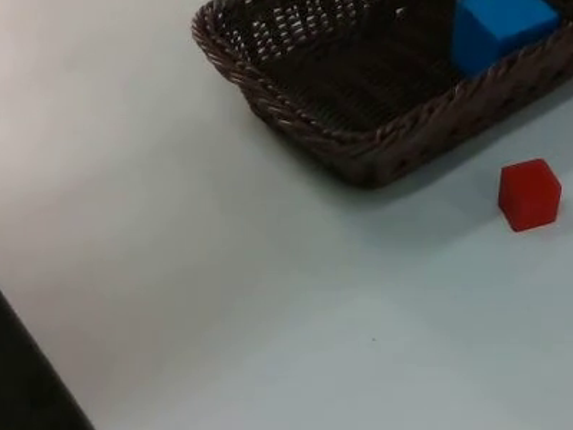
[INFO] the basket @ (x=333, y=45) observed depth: 65.3 centimeters
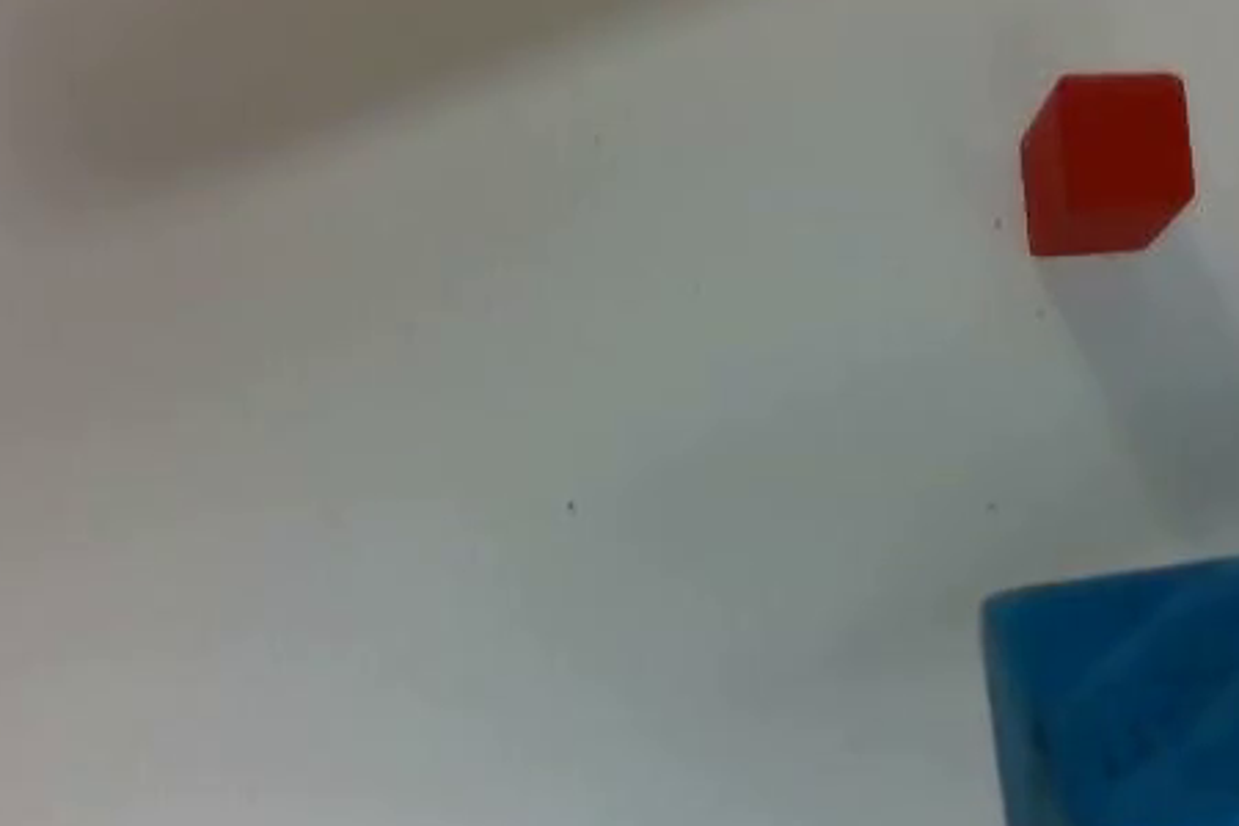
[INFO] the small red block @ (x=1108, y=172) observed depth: 35.6 centimeters
